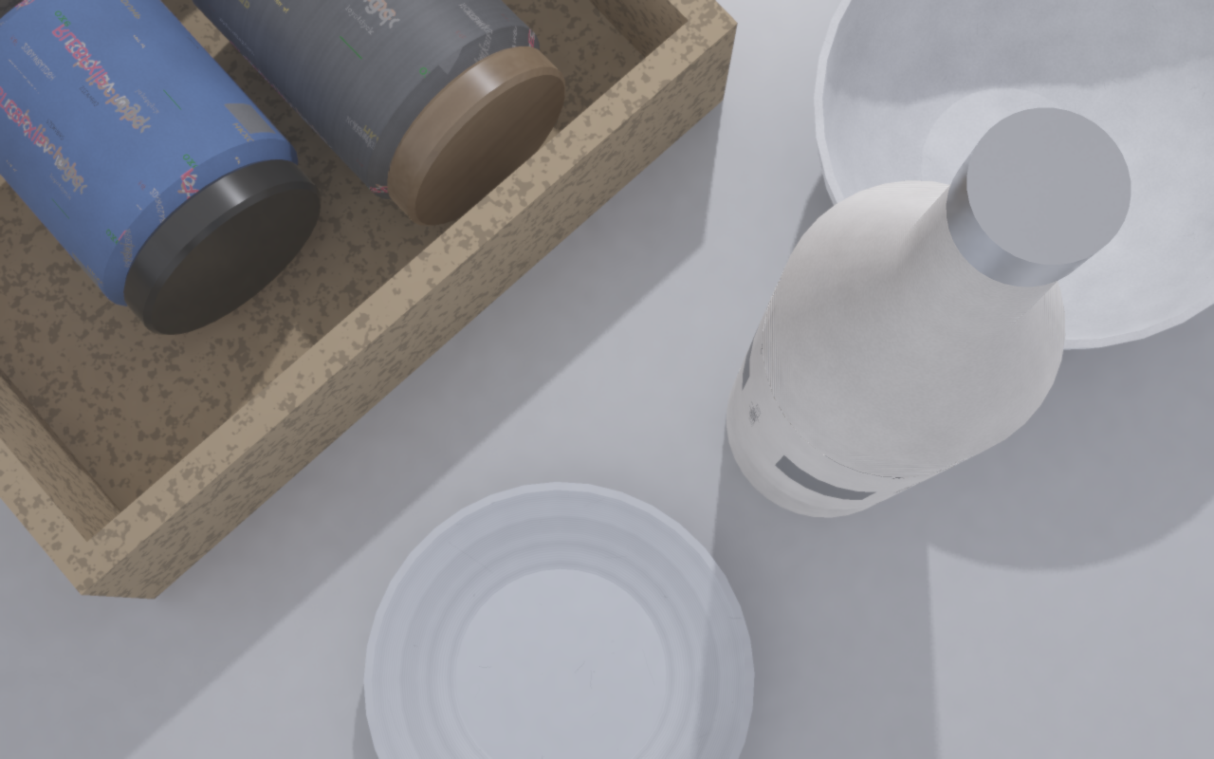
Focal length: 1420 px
The range from the camera to the bottle near (924,318) is 31.8 cm.
The camera sees the jar near (147,159) at a depth of 48.4 cm.
The camera depth at the plate near (559,637) is 53.9 cm.
From where the picture was taken, the surface at (170,480) is about 48.0 cm away.
The vector from the surface at (1021,350) to the bowl near (1024,54) has a length of 27.8 cm.
The depth of the surface at (544,52) is 58.1 cm.
Along the camera's viewing axis, the surface at (650,455) is 55.5 cm out.
The nearer to the camera, of the bowl near (1024,54) and the surface at (1021,350), is the surface at (1021,350).
